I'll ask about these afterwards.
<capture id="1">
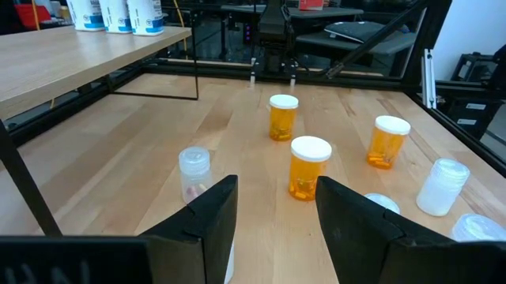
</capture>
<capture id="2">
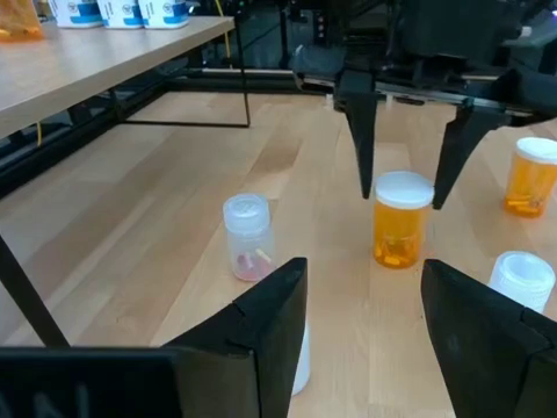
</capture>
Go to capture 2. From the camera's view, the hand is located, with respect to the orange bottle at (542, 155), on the left.
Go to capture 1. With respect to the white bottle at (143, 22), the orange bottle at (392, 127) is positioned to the right in the frame.
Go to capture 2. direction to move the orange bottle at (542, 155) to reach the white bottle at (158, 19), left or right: left
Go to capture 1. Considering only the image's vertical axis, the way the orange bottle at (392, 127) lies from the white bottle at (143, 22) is down.
